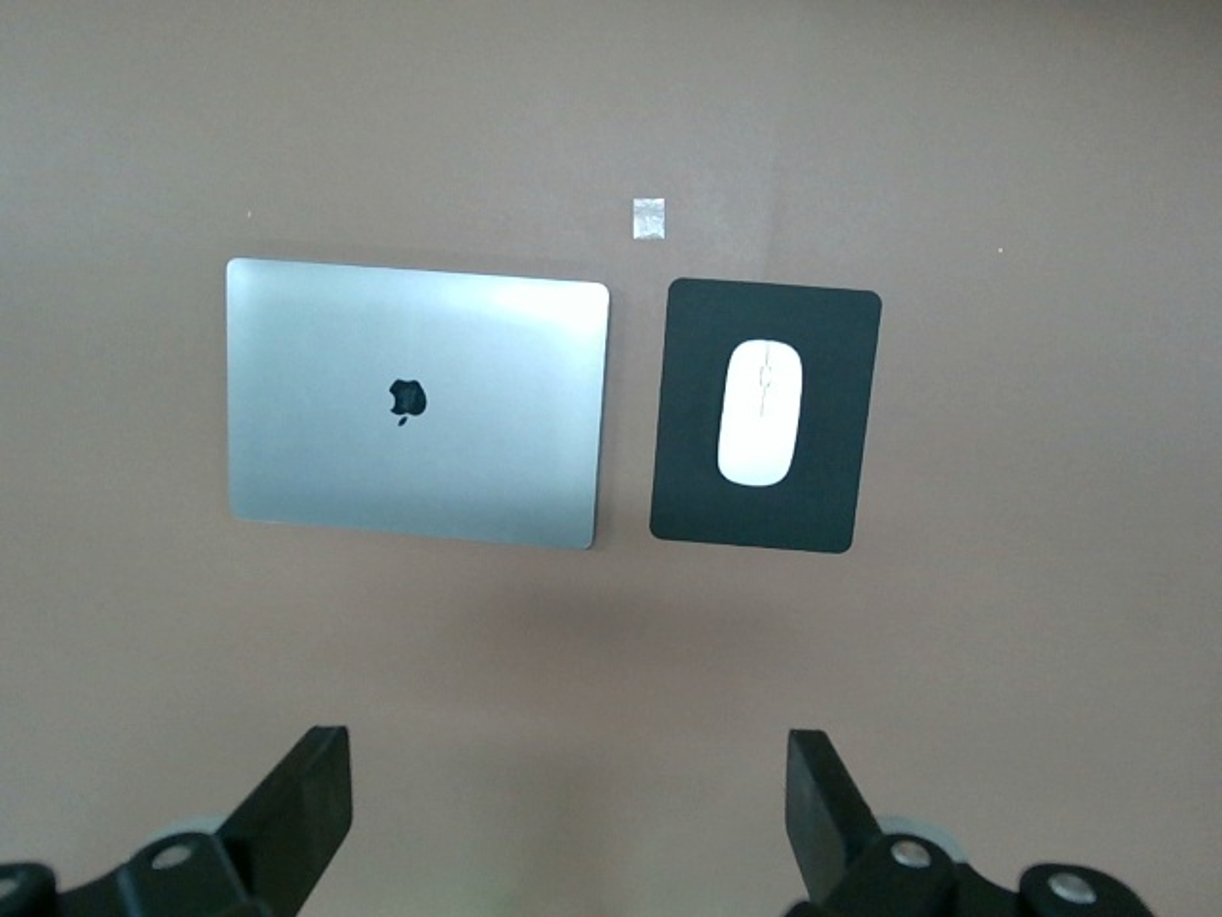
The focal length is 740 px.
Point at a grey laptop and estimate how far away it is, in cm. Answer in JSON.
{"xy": [422, 402], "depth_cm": 58.7}
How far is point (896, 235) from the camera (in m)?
0.55
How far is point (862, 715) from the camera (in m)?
0.62
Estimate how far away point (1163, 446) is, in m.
0.57
